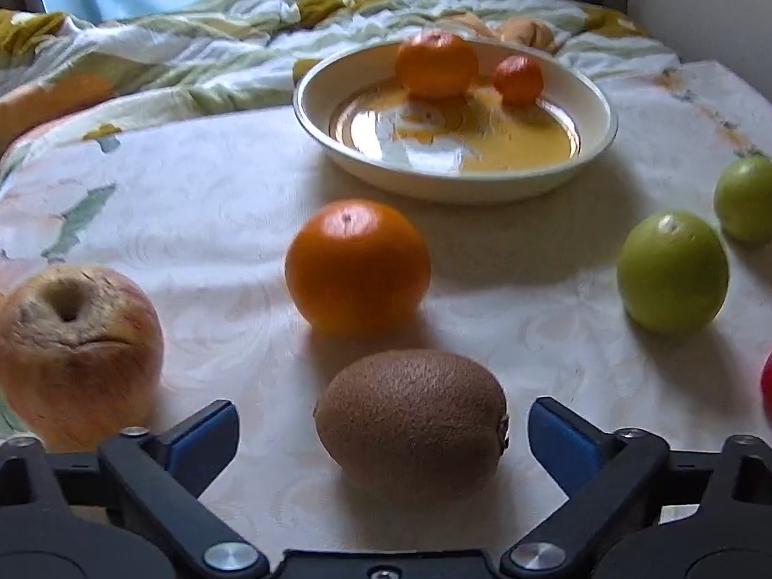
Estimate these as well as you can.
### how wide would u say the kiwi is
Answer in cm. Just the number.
6.0

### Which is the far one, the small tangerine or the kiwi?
small tangerine

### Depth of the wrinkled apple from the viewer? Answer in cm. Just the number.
14.9

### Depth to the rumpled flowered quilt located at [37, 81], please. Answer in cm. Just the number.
70.1

